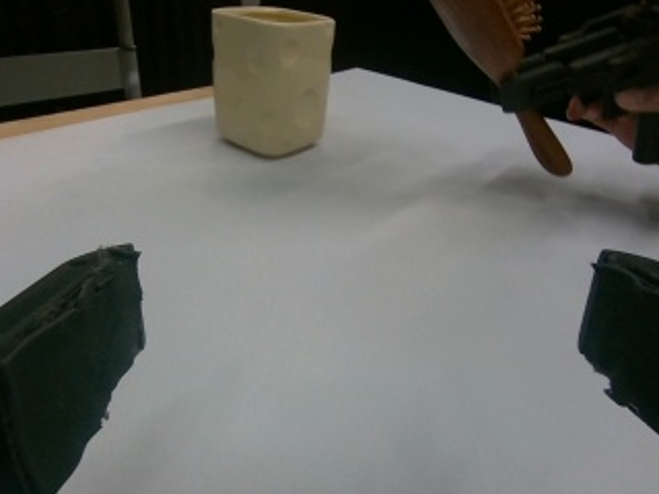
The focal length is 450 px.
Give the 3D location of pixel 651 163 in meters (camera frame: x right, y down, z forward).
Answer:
(0.244, -0.063, 0.343)

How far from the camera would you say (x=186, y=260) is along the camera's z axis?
0.261 meters

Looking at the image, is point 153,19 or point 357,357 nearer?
point 357,357

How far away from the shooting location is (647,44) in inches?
10.87

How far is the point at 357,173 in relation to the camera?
0.387 metres

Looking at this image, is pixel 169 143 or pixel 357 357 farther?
pixel 169 143

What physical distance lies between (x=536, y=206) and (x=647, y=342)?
32.2 cm

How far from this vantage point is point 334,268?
27.0 centimetres

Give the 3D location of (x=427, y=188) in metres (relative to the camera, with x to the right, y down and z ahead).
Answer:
(0.082, -0.049, 0.378)

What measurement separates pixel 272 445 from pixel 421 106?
50.8cm

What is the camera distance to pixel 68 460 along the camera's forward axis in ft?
0.220

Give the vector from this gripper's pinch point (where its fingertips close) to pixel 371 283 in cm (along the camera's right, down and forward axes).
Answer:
(1.8, 1.3, 14.9)

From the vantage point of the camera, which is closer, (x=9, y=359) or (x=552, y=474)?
(x=9, y=359)

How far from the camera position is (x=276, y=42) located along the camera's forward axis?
1.098ft

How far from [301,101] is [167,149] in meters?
0.125

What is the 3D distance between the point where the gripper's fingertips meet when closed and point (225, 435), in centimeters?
10.0

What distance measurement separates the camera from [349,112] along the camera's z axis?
53.1 cm

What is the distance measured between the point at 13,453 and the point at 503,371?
0.205 metres

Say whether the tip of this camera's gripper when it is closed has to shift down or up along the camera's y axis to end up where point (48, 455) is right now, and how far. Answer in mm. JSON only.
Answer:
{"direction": "down", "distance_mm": 22}

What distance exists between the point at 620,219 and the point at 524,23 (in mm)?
184

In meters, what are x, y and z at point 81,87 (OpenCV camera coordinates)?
(-0.922, -0.593, 1.629)

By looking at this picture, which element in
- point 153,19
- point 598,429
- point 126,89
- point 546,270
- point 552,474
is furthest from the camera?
point 153,19

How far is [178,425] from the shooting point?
173 mm

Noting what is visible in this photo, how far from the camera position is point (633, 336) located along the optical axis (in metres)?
0.079

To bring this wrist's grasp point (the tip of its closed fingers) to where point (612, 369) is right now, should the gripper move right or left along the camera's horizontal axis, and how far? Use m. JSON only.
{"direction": "right", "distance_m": 0.046}

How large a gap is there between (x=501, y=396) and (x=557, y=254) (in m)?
0.148

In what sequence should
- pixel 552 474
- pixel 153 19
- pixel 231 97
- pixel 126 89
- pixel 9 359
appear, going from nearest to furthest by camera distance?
pixel 9 359 → pixel 552 474 → pixel 231 97 → pixel 126 89 → pixel 153 19
